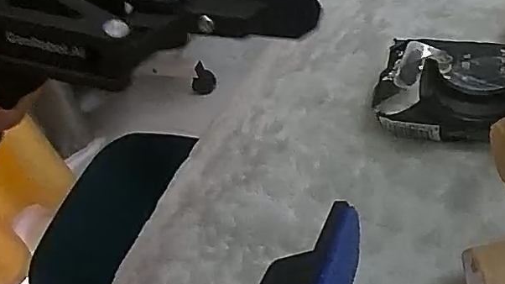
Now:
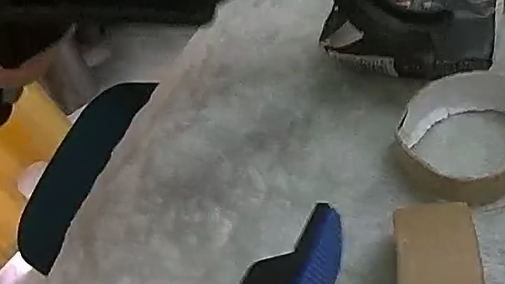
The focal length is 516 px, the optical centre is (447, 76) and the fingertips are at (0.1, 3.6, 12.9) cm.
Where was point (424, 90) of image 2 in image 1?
[466, 152]
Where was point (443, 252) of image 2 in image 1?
out of view
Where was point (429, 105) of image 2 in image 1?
[473, 165]
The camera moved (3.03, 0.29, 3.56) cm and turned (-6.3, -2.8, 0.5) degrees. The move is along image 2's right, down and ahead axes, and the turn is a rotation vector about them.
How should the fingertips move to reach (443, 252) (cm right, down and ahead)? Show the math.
In image 1: out of view, so can't triangulate
Depth by eye: about 12.1 cm
Right of the camera: about -0.1 cm
Down from the camera: about 4.3 cm
From the fingertips = (right, down, depth) - fingertips = (-0.1, 4.3, 12.1) - (0.1, 3.6, 12.9) = (-0.2, 0.7, -0.8) cm
Is that point where the fingertips would close? yes
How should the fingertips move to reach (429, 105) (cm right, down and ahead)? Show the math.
In image 1: (473, 165)
Lens distortion: small
Corrected for the turn = (473, 165) rotated by (6.3, 2.8, -0.5) degrees = (498, 107)
Parallax in x = 498 - 429 = 69 px
Pixels from centre = 498 - 447 = 51 px
Depth = (focal length * move right - pixels from centre * move ahead) / parallax = (516 * 3.03 - 51 * 3.56) / 69 = (1563.48 - 181.56) / 69 = 1381.92 / 69 = 20.0 cm
Right of the camera = (x - centre x) * depth / focal length = (429 - 447) * 20.0 / 516 = -0.7 cm
Down from the camera = (y - centre y) * depth / focal length = (105 - 76) * 20.0 / 516 = 1.1 cm
From the fingertips = (right, down, depth) - fingertips = (-0.7, 1.1, 20.0) - (0.1, 3.6, 12.9) = (-0.8, -2.5, 7.1) cm
Is that point where the fingertips would close? no
